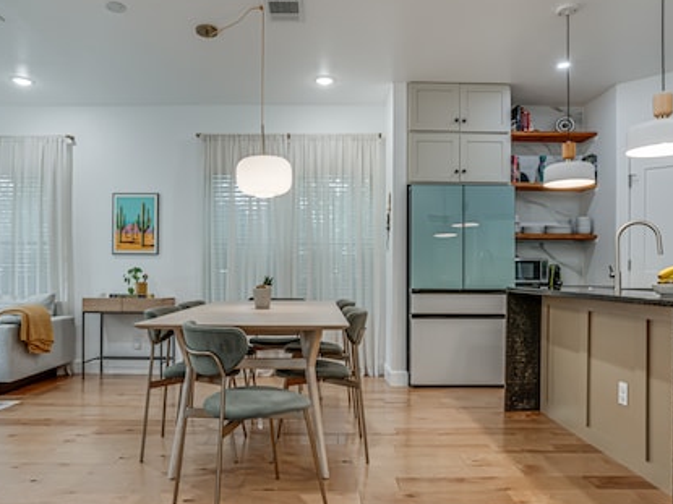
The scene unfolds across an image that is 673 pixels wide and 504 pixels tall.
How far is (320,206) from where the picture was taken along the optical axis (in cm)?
523

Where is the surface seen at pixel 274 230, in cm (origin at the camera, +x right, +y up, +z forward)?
(-62, 21, 522)

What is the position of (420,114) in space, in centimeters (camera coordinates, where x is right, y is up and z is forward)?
(77, 125, 471)

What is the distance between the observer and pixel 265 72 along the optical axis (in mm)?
4450

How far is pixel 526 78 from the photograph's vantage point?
4556 mm

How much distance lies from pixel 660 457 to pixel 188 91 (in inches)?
184

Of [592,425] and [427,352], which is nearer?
[592,425]

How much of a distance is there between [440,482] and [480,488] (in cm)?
19

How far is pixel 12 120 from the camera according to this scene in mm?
5433

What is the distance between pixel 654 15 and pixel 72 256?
5461 millimetres

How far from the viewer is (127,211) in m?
5.39

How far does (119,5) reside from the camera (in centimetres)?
336

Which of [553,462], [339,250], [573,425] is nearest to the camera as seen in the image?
[553,462]

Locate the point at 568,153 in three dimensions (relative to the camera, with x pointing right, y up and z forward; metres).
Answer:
(1.44, 0.61, 3.18)

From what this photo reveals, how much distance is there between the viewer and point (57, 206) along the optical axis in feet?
17.3

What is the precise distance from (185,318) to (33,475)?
3.53ft

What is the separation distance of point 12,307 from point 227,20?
3244mm

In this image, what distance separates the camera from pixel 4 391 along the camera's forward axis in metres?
4.32

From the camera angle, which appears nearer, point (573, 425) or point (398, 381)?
point (573, 425)

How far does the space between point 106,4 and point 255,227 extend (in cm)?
240

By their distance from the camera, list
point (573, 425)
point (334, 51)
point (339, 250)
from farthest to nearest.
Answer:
1. point (339, 250)
2. point (334, 51)
3. point (573, 425)

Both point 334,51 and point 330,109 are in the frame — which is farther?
point 330,109

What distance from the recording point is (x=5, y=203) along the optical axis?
531 cm
